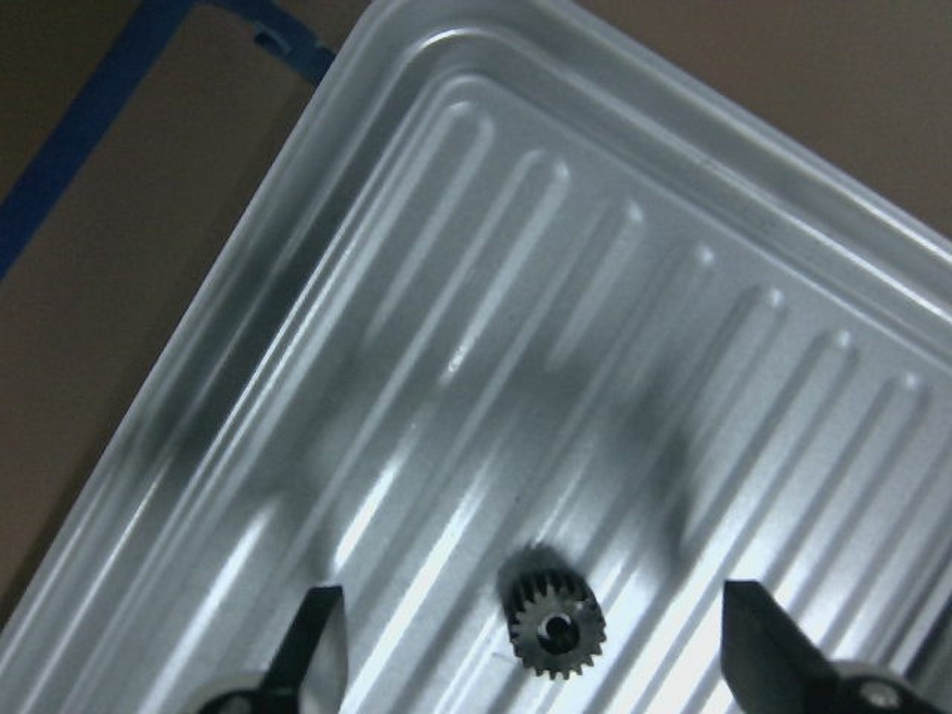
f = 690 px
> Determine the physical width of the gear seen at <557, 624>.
Around 22 millimetres
